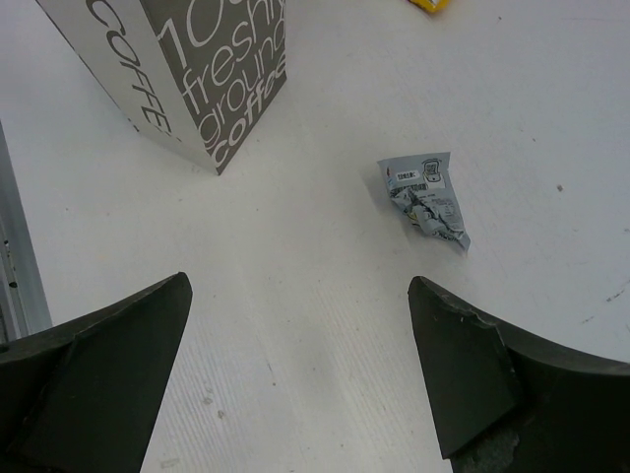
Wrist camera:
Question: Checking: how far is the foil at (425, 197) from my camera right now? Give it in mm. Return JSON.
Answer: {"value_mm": 365}

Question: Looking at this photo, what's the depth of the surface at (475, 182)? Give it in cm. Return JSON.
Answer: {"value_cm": 37.4}

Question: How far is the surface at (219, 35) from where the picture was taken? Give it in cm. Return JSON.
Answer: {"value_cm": 24.8}

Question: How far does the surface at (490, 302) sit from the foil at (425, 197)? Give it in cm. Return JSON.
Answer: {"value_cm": 11.1}

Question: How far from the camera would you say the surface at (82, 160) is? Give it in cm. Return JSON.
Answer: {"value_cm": 36.1}

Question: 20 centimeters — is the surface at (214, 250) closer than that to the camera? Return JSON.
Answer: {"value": false}

